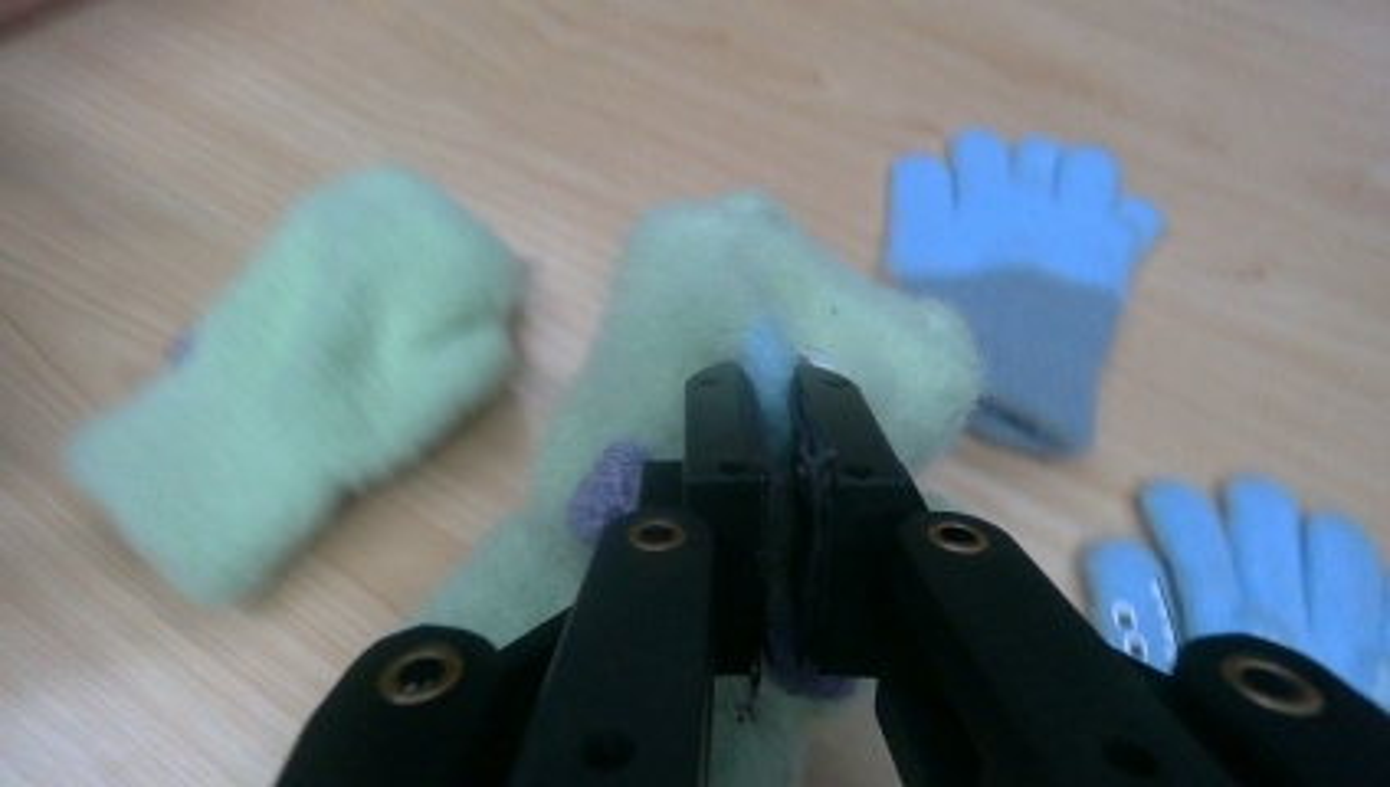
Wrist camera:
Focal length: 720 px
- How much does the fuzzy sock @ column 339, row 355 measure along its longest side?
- about 4 inches
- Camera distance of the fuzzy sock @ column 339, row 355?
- about 7 inches
